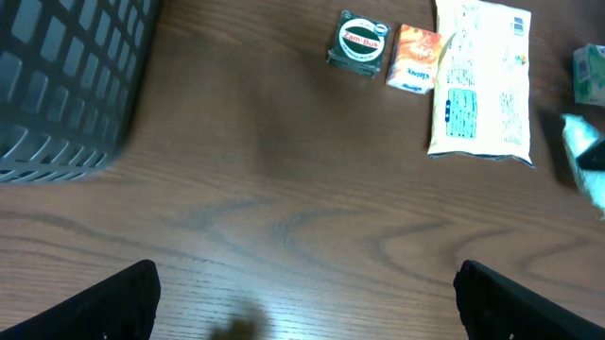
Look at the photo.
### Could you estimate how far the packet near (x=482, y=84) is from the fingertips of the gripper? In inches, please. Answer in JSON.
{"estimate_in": 14.5}

